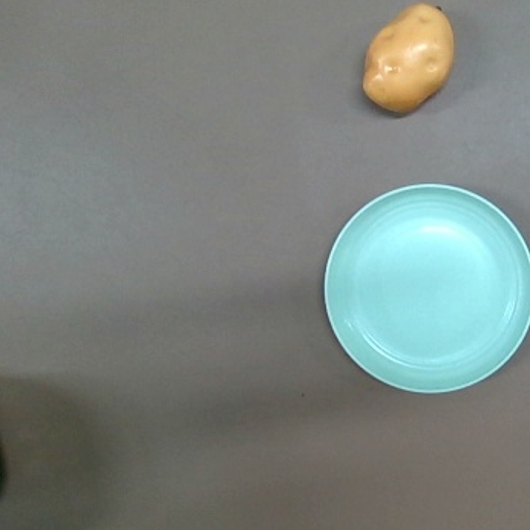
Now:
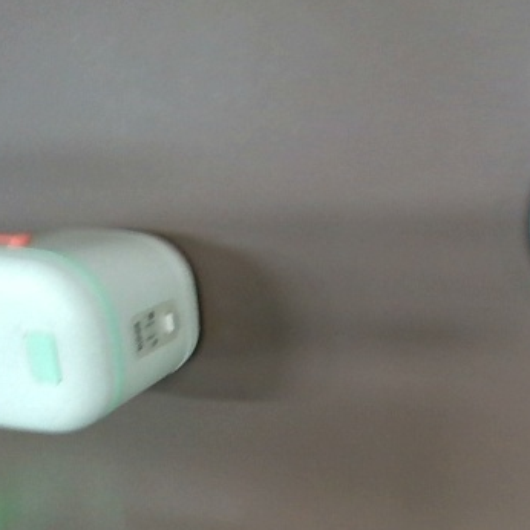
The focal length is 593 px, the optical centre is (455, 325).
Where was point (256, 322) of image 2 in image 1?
[64, 448]
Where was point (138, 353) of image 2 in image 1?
out of view
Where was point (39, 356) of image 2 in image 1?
out of view
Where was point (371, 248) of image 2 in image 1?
[175, 354]
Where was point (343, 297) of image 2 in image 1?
[155, 407]
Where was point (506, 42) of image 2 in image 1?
[271, 143]
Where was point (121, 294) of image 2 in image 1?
out of view
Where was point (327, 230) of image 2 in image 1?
[125, 343]
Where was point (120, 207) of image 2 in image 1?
out of view
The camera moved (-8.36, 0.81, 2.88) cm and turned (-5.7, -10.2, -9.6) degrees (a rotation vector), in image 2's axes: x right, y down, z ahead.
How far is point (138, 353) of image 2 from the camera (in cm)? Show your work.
In image 1: out of view, so can't triangulate
Depth ≈ 54.5 cm
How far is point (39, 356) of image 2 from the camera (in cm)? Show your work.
In image 1: out of view, so can't triangulate
Depth ≈ 48.6 cm
